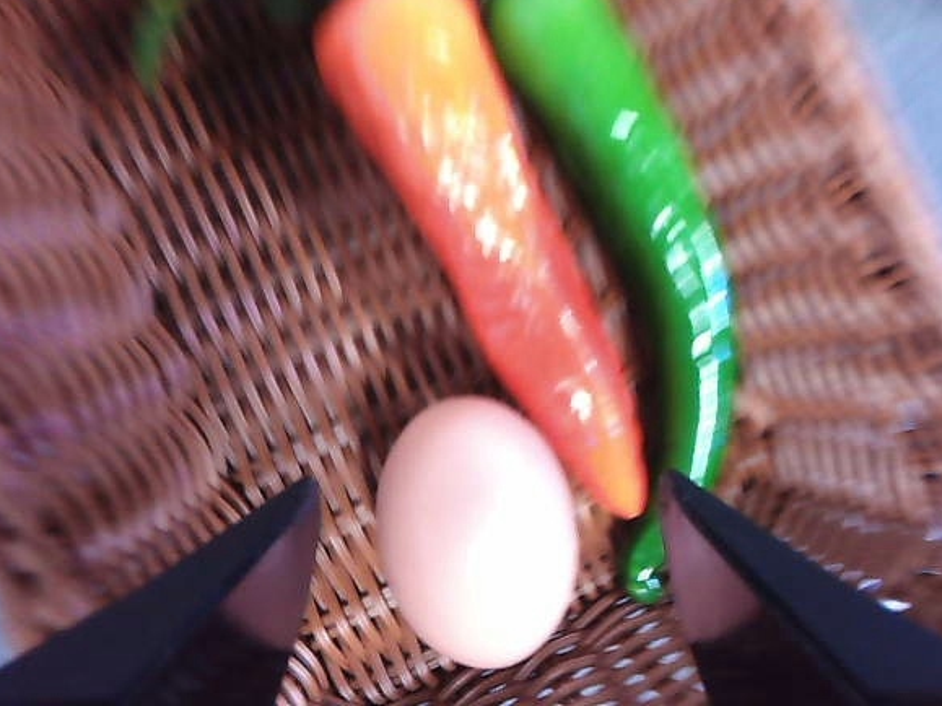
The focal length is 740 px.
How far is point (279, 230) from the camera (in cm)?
18.8
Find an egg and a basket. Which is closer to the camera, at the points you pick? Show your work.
Egg: at (474, 506), depth: about 15.2 cm
Basket: at (210, 314), depth: about 18.3 cm
Depths: 15.2 < 18.3
Closer to the camera: egg
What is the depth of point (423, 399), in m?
0.193
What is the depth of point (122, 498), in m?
0.146
